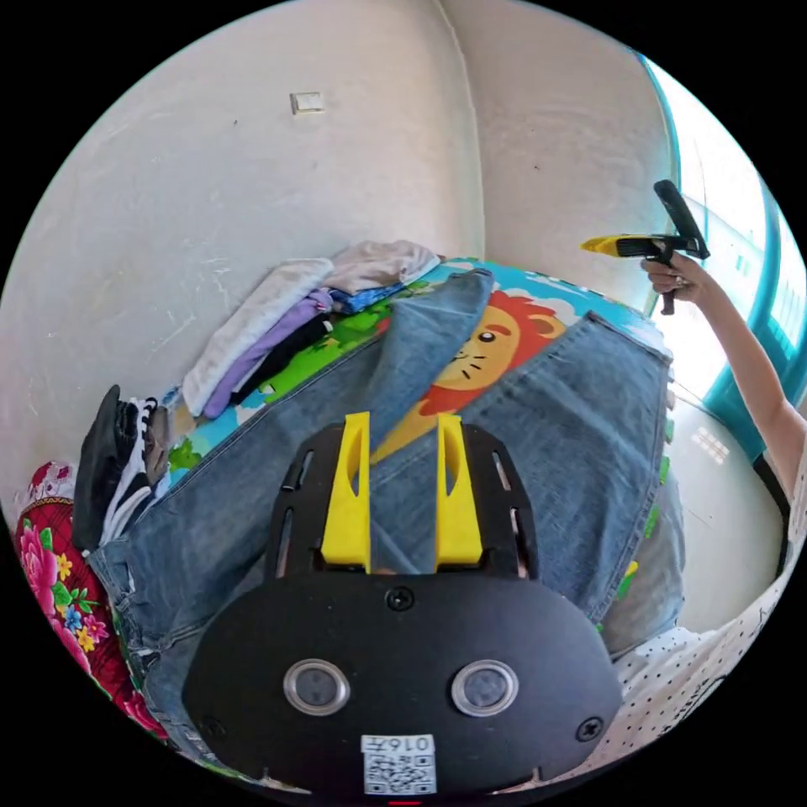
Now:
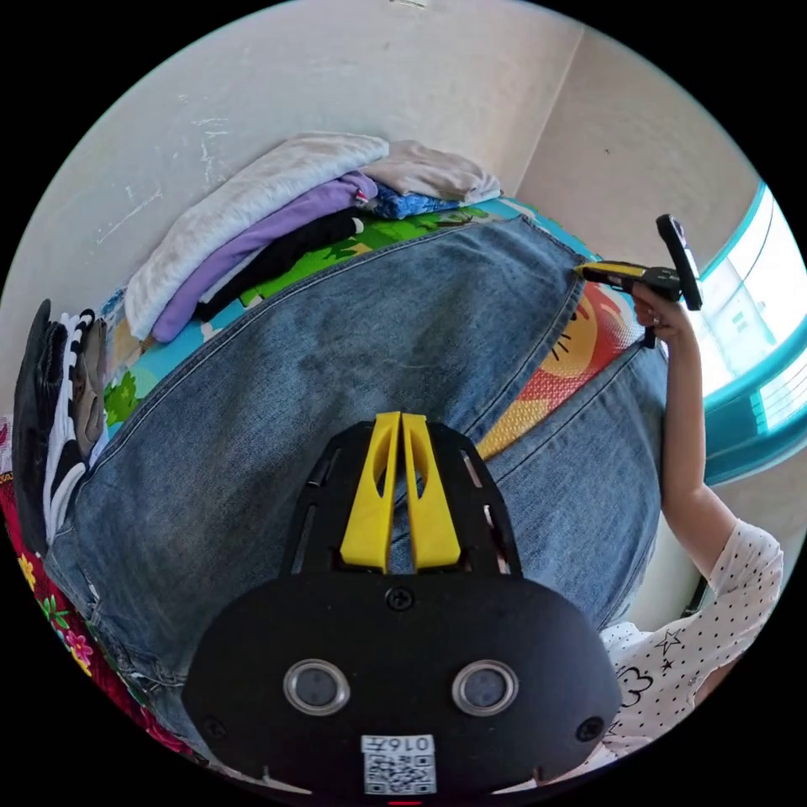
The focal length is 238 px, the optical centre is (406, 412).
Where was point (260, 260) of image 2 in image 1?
[266, 362]
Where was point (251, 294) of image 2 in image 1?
[265, 385]
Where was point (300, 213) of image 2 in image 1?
[285, 327]
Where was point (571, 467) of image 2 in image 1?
hidden
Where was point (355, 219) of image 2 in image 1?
[325, 322]
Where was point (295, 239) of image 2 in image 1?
[286, 346]
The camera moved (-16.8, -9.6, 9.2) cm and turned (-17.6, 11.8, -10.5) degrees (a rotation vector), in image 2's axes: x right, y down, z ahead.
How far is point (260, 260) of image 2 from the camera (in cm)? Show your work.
Same point in image 1: (266, 362)
Lens distortion: too large to triangulate
Depth by eye: about 27.4 cm
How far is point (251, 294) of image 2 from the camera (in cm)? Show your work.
Same point in image 1: (265, 385)
Lens distortion: too large to triangulate
Depth by eye: about 29.6 cm
